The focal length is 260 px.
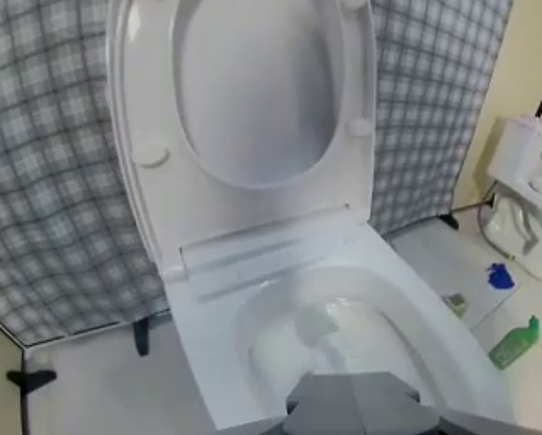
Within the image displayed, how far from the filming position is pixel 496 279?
80.3 cm

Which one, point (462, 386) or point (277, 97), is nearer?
point (462, 386)

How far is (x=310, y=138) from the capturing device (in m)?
0.429

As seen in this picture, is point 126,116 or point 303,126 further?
point 303,126

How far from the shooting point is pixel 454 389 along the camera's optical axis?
217mm

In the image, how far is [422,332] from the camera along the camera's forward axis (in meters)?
0.291

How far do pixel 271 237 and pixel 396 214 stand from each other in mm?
772

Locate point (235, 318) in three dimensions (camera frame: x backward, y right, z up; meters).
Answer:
(-0.325, -0.051, -0.130)

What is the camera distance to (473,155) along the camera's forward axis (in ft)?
3.308

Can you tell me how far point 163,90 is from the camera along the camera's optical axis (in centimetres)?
28.7

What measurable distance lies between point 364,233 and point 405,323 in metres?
0.180

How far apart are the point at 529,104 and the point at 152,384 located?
2.088 meters

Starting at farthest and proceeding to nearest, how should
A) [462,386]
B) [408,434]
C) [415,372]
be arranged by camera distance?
[415,372] → [462,386] → [408,434]

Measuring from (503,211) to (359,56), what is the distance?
1.214m

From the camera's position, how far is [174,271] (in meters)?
0.366

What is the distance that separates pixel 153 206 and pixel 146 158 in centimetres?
6.4

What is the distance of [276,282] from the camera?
14.91 inches

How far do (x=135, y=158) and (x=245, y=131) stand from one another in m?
0.161

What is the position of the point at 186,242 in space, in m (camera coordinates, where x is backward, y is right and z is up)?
(-0.376, -0.122, -0.032)

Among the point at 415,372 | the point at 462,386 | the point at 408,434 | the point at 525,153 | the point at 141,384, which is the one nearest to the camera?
the point at 408,434

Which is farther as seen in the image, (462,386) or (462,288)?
(462,288)

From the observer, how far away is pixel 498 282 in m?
0.788

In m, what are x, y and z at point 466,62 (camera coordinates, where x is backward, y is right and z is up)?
(-0.701, 0.631, 0.599)
